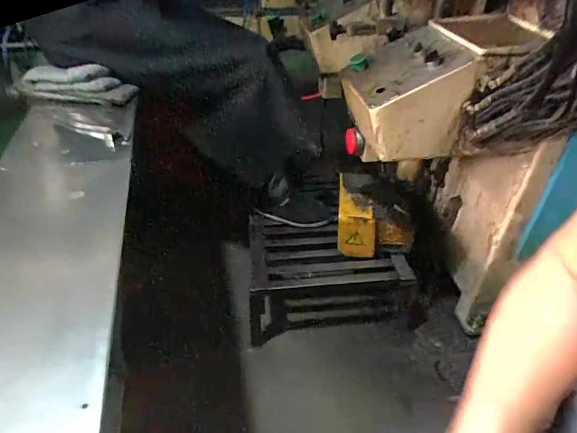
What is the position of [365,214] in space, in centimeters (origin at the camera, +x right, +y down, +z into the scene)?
(21.6, -0.5, 116.0)

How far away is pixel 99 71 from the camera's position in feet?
3.13

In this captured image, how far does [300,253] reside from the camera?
1.24 meters

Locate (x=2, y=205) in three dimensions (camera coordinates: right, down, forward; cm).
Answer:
(-47.5, -1.8, 69.0)

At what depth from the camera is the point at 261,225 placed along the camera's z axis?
128.5cm

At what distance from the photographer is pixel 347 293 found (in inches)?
50.62

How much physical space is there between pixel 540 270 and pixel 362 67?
0.69 meters

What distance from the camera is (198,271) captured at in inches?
47.90

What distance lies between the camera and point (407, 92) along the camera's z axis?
2.601ft

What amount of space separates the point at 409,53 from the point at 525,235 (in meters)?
0.57

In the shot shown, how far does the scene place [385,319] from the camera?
1.29m

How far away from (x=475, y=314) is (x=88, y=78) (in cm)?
123.8

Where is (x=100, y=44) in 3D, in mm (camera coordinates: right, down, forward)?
(-408, -372, 900)

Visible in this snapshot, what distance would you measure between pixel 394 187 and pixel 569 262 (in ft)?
3.52

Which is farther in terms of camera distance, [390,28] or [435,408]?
[435,408]

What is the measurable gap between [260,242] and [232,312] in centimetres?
23.2

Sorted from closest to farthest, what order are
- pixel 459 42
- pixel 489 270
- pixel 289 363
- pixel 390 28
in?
pixel 459 42 → pixel 390 28 → pixel 489 270 → pixel 289 363

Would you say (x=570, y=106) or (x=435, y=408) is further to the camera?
(x=435, y=408)

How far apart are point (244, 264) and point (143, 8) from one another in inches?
28.26

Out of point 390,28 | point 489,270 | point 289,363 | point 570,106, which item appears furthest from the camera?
point 289,363

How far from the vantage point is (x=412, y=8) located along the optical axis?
1.22 meters

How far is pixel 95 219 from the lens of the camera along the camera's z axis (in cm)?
76.8
